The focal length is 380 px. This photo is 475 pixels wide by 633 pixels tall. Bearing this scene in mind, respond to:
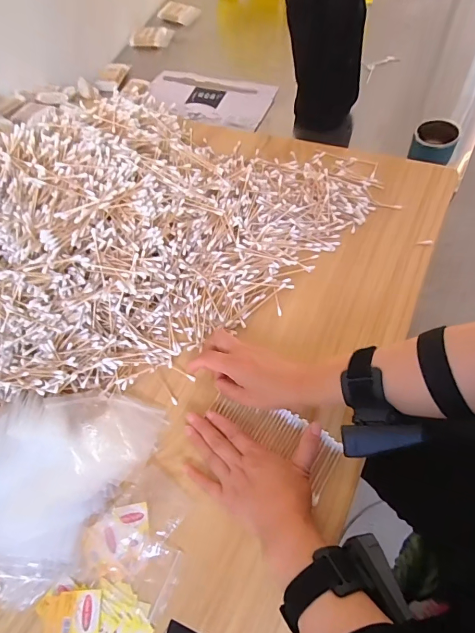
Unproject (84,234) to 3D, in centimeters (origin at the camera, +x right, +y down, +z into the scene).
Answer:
(-17.9, -9.0, 45.4)

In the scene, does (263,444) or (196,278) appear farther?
(196,278)

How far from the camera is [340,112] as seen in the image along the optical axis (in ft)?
2.52

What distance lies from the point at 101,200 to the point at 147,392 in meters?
0.23

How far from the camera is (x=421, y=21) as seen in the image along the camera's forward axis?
3.382 ft

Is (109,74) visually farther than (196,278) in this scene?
Yes

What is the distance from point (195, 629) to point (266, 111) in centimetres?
84.6

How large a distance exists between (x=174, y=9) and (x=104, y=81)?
31.5 centimetres

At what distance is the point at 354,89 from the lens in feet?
2.43

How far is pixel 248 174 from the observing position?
1.924 feet

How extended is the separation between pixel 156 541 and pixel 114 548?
0.04m

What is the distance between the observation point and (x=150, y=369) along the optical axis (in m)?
0.47

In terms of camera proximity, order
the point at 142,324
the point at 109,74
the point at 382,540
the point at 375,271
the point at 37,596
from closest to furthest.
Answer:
the point at 37,596
the point at 142,324
the point at 375,271
the point at 382,540
the point at 109,74

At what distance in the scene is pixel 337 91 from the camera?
2.430ft

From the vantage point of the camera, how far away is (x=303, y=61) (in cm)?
69.8

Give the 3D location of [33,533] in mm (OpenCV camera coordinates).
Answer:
(-205, 219, 349)

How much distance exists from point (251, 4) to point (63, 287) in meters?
0.98

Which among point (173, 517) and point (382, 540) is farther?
point (382, 540)

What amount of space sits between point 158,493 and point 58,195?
363mm

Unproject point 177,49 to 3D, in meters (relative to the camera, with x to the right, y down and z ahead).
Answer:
(-0.144, -0.614, 0.986)

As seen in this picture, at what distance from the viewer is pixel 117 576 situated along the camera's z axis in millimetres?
346

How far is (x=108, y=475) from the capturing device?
362 mm

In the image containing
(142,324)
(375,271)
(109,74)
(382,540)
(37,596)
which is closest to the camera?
(37,596)
